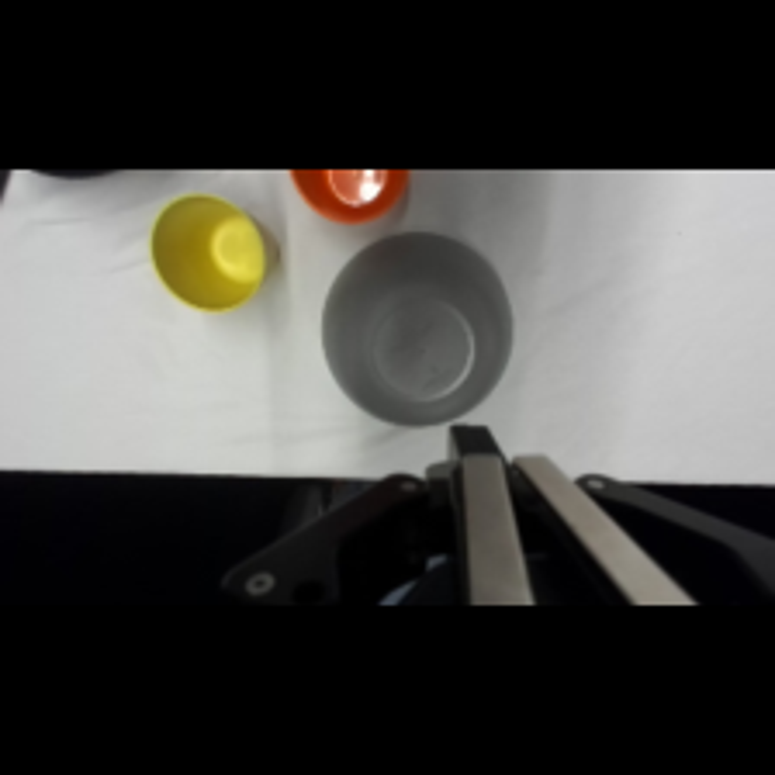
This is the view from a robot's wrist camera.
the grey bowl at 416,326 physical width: 15.4cm
